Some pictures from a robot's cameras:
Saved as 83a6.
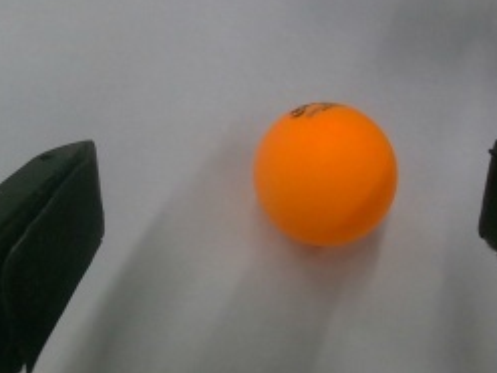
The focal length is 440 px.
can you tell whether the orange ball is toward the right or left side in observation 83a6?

right

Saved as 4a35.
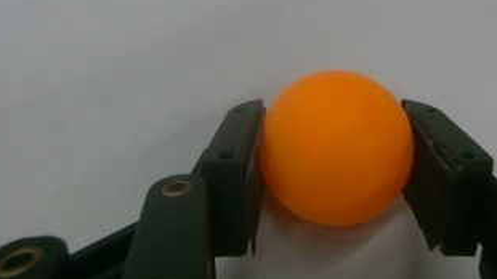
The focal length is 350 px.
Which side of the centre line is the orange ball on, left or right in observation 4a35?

right

